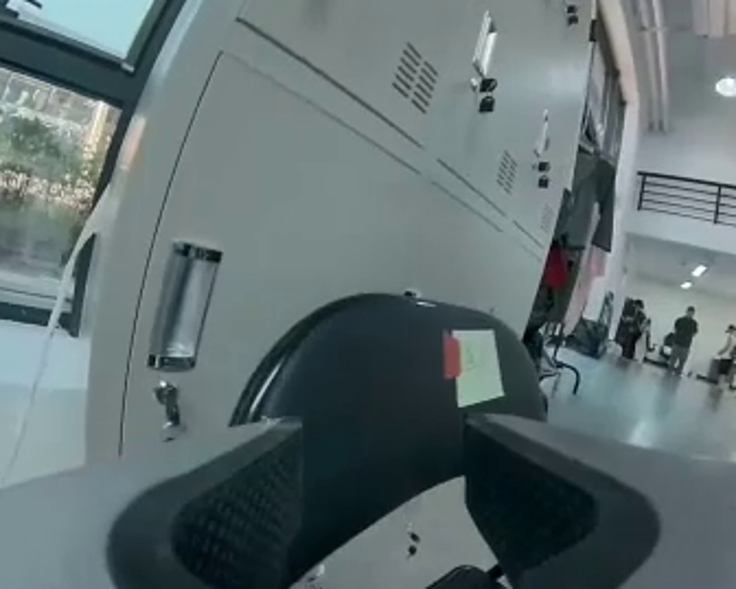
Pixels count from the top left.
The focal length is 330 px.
Operator: please estimate depth for the surface at (658, 132)
Answer in cm. Format: JSON
Robot: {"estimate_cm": 485}
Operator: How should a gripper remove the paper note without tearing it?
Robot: It should pinch a loose edge gently and peel the note away slowly.
Operator: What's the distance to the point near (366, 373) from the camera position, in cm? Format: JSON
Robot: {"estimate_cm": 24}
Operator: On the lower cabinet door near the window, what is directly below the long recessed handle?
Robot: A metal lock with what looks like a key in it is below the handle.
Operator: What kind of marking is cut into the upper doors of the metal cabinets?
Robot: The upper doors have groups of short parallel vent slots.
